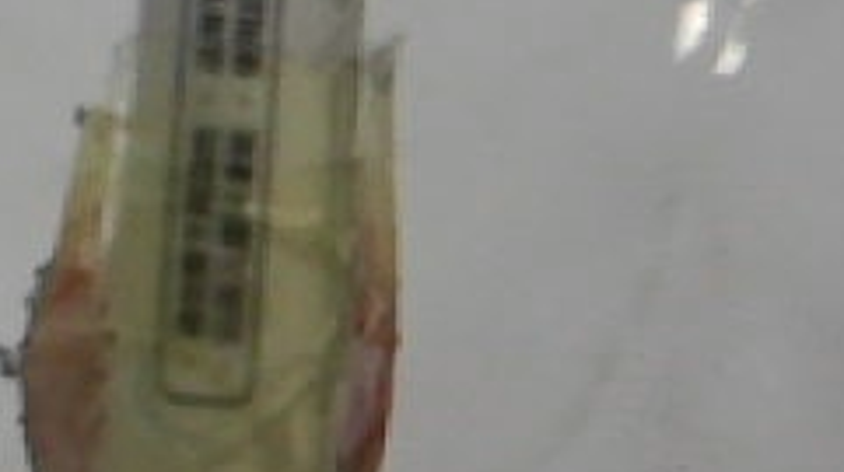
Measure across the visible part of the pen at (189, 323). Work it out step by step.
Physical size ≈ 2.2 cm
Opposite edges: (27, 318), (395, 330)
Size in the image = √((395 − 27)² + (330 − 318)²) = 368 px
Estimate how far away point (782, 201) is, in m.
0.246
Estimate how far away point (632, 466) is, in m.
0.219
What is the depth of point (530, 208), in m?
0.226
